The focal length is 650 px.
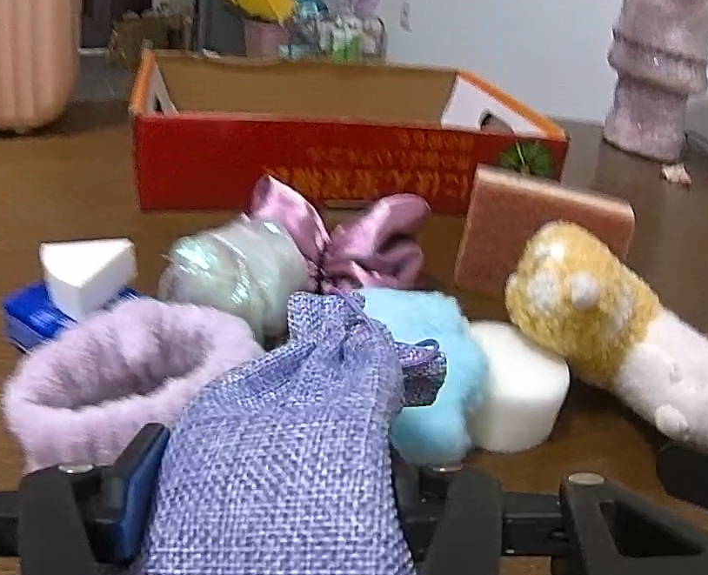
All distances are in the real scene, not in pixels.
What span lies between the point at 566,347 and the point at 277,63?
1.485ft

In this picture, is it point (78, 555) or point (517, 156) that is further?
point (517, 156)

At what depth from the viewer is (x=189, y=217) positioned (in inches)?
17.15

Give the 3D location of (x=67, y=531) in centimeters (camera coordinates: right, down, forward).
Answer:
(-3.7, 3.3, 7.6)

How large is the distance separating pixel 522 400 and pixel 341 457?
0.584ft

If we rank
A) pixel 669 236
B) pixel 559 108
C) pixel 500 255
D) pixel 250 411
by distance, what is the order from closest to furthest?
pixel 250 411 → pixel 500 255 → pixel 669 236 → pixel 559 108

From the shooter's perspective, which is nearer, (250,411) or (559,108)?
(250,411)

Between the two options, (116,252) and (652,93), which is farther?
(652,93)

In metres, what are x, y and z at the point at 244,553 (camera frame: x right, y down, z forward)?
(-0.016, 0.040, 0.092)

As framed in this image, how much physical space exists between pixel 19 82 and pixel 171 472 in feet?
1.755

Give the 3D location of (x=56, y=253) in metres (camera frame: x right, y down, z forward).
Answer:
(-0.138, -0.016, 0.280)

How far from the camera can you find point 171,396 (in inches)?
8.03

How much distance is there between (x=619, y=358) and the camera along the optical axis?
293 mm

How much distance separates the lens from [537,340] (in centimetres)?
29.3

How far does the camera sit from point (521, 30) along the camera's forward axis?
1.400 m

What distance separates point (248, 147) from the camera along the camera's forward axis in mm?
427

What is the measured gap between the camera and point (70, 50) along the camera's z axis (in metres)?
0.530

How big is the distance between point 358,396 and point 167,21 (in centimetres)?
450.0

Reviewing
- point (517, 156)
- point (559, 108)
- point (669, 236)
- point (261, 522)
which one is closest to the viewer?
point (261, 522)

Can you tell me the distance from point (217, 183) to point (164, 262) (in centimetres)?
8.2

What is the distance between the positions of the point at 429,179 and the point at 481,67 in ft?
4.081

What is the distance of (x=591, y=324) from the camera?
272 mm

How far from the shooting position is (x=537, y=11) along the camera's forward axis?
1326 millimetres
